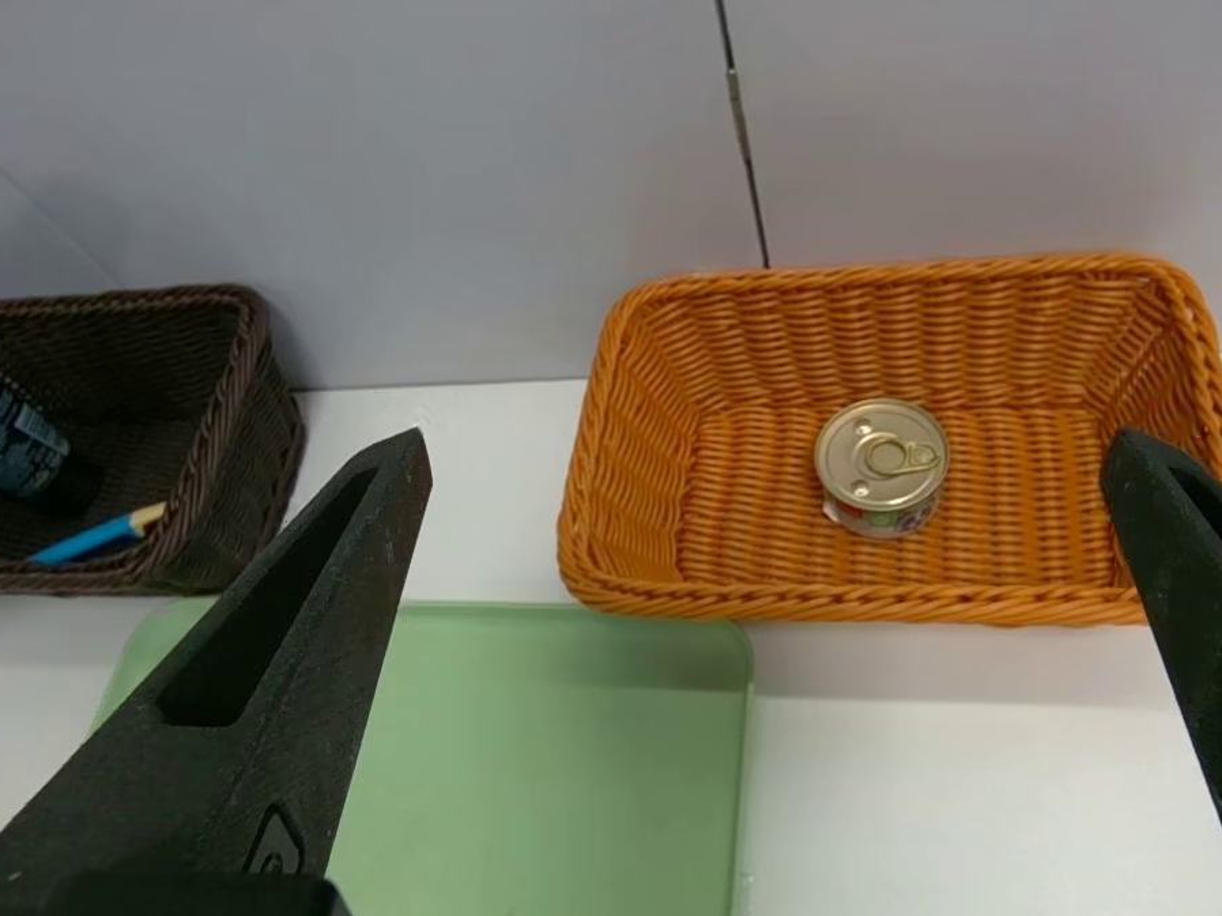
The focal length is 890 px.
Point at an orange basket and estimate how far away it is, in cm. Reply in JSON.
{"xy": [1051, 349], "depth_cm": 46.3}
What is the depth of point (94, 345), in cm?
57.7
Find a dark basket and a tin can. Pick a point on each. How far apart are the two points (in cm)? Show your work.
Dark basket: at (143, 365), depth ≈ 58.5 cm
Tin can: at (881, 453), depth ≈ 44.9 cm
Offset across the image ≈ 46.6 cm
Depth offset = 58.5 - 44.9 = 13.6 cm
Straight-line distance = sqrt(offset across the image^2 + depth offset^2) = sqrt(46.6^2 + 13.6^2) = 48.5 cm
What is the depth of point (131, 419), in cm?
63.2
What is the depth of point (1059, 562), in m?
0.436
